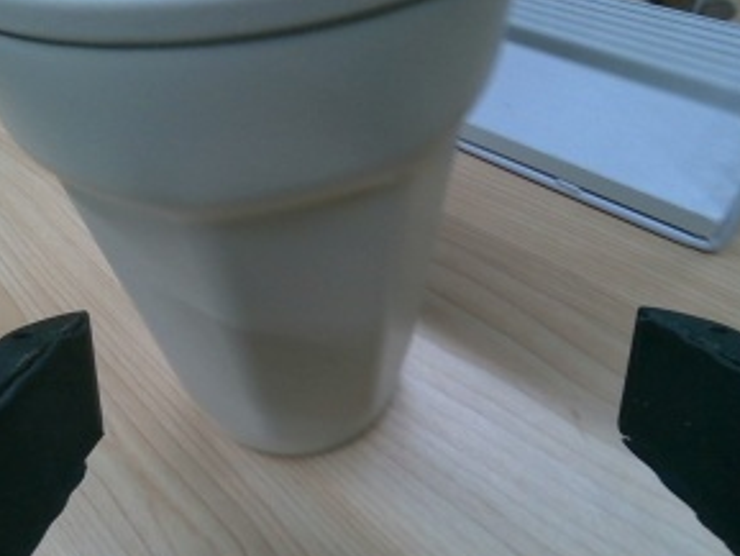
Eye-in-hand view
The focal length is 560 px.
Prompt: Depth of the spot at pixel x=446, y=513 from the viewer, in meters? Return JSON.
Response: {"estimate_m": 0.160}

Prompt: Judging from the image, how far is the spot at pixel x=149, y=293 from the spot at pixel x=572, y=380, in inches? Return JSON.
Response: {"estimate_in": 5.4}

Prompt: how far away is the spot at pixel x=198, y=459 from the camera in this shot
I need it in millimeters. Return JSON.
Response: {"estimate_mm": 167}

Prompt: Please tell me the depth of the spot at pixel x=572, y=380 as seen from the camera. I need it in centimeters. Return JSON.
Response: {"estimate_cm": 18.9}

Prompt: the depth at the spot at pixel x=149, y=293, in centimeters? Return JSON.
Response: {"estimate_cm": 11.4}

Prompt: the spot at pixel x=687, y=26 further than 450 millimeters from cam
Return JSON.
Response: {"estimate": false}

